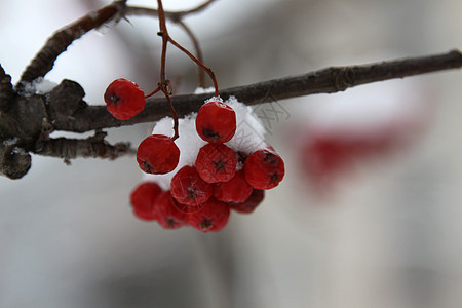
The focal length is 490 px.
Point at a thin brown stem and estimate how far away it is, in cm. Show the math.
Position in the image: (197, 63)
Opposite edges: (170, 37), (218, 95)
Apparent size = sqrt((218 - 170)**2 + (95 - 37)**2) = 75 px
Physical size ~ 1.5 cm
Distance = focal length * physical size / apparent size = 490 * 1.5 / 75 = 9.8 cm
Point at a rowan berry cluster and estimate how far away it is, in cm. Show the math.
Position in the image: (203, 176)
Opposite edges: (109, 110), (277, 184)
Apparent size = sqrt((277 - 109)**2 + (184 - 110)**2) = 184 px
Physical size ~ 3.8 cm
Distance = focal length * physical size / apparent size = 490 * 3.8 / 184 = 10.1 cm
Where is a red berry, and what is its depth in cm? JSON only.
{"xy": [190, 189], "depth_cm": 10.0}
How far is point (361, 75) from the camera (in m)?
0.113
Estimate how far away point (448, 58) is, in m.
0.125
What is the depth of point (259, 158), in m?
0.100
